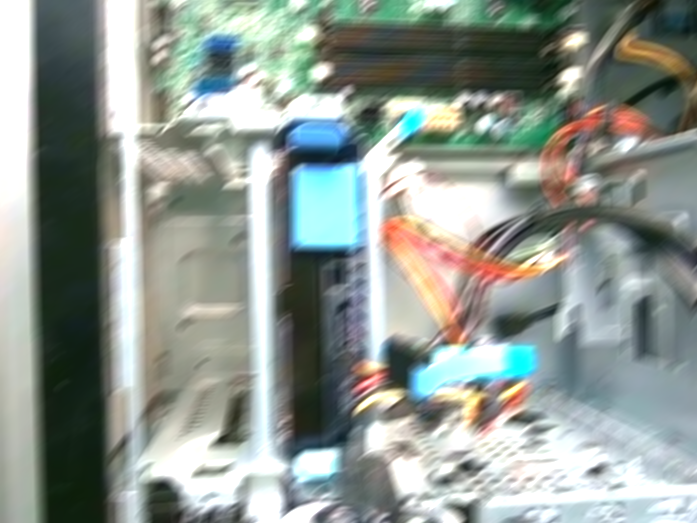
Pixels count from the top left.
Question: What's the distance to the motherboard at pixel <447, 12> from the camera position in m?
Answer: ~0.333 meters.

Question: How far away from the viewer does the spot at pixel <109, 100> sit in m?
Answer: ~0.166 meters.

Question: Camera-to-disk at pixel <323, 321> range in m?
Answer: ~0.192 meters.

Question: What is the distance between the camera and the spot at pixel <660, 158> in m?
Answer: ~0.275 meters.

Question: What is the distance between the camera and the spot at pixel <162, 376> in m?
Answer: ~0.328 meters.

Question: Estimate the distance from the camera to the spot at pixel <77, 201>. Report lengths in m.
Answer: ~0.161 meters.

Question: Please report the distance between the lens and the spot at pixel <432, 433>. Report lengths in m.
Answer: ~0.286 meters.

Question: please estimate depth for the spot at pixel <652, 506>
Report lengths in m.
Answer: ~0.193 meters.

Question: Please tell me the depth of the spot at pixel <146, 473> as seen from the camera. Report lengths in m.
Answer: ~0.184 meters.

